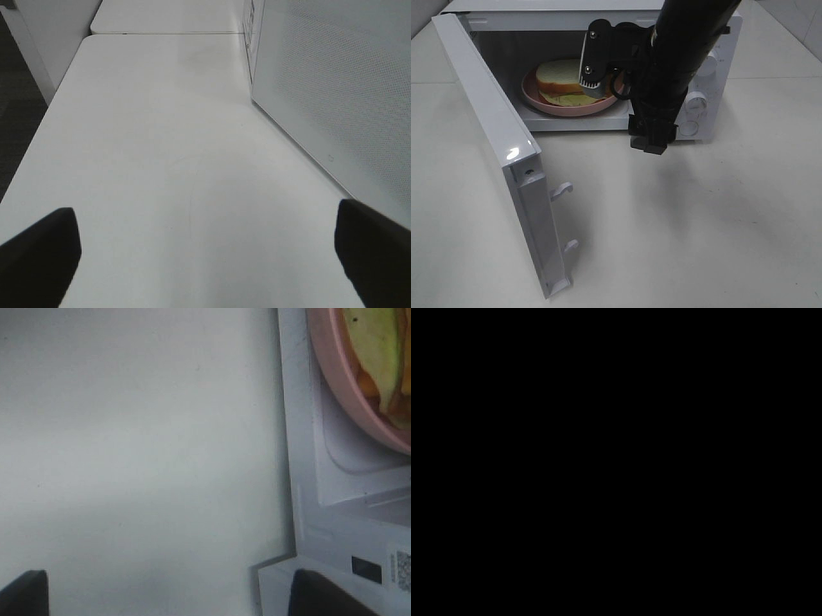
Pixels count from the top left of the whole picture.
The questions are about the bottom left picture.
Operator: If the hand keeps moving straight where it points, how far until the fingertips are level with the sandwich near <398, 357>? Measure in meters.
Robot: Roughly 0.156 meters ahead of the tips.
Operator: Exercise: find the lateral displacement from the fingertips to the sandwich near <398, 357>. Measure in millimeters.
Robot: 137 millimeters to the right.
